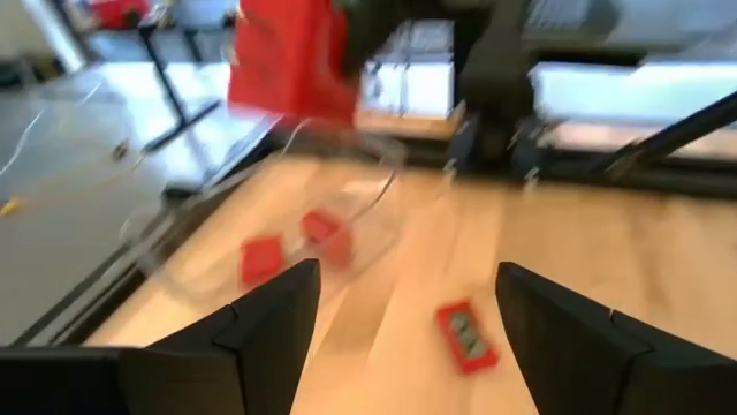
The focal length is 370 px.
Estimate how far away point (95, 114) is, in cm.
329.4
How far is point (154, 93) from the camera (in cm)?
357.7
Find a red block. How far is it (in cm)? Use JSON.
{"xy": [261, 253], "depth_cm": 41.0}
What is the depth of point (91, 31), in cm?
209.8
